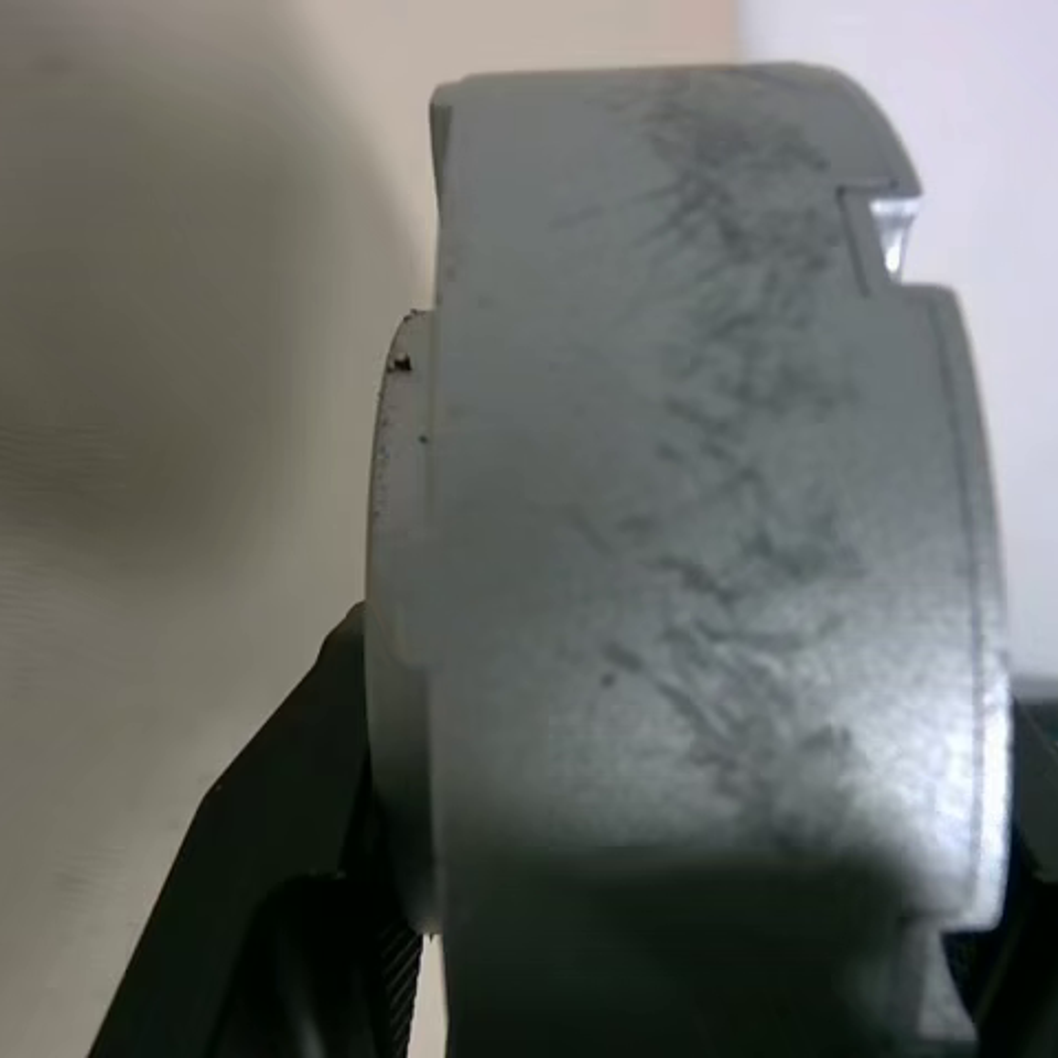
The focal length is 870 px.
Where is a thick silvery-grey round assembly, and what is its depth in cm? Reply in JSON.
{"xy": [688, 699], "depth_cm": 5.4}
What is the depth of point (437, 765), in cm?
5.5
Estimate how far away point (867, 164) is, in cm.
6.3
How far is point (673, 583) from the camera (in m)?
0.055
